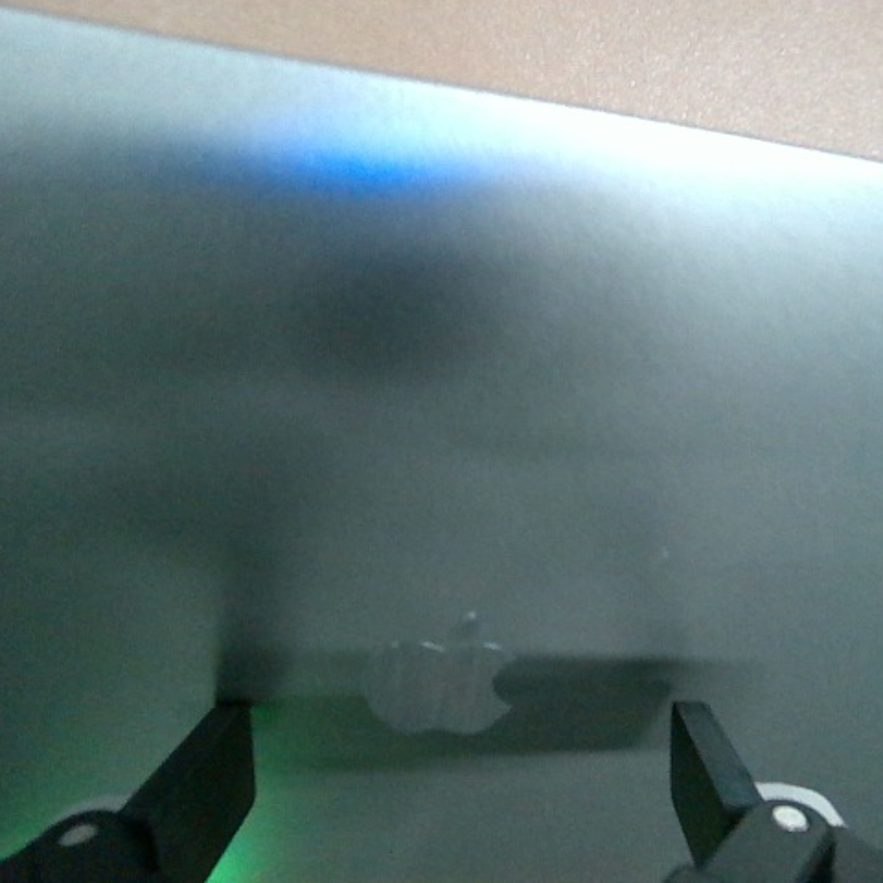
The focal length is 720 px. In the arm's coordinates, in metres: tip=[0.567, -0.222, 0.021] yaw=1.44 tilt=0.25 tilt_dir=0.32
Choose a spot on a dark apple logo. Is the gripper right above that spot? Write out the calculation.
Dark apple logo: pixel (440, 679)
Going straight down, the gripper lands at: (464, 707)
Gap right in the picture ~ -0.005 m
Gap up in the picture ~ 0.008 m
Picture right, in the arm's axes = (cos(yaw), sin(yaw)) = (cos(1.44), sin(1.44)) = (0.130, 0.991)
Picture up, in the arm's axes = (-sin(yaw), cos(yaw)) = (-0.991, 0.130)
Move = gap right * picture right + gap up * picture up = -0.005 * (0.130, 0.991) + 0.008 * (-0.991, 0.130) = (-0.009, -0.004) m
New position = tip + move = (0.567, -0.222) + (-0.009, -0.004) = (0.558, -0.226) m
Length of the move = sqrt((-0.009)**2 + (-0.004)**2) = 0.010 m
Lined up (within 0.02 m)? 0.010 < 0.02, so yes
